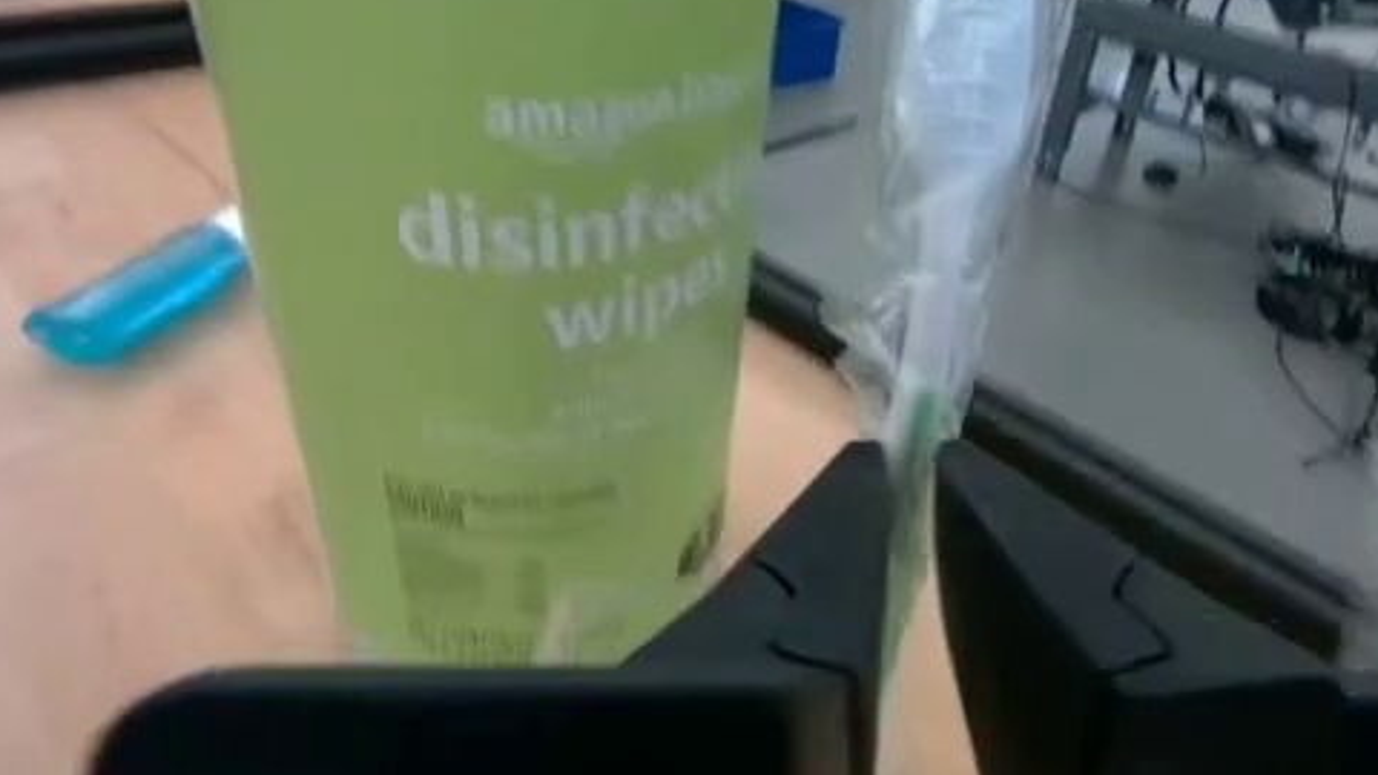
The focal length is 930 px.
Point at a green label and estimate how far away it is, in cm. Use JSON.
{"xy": [498, 116], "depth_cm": 14.3}
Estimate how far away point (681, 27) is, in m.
0.150
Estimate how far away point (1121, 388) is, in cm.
192.6
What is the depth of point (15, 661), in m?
0.227
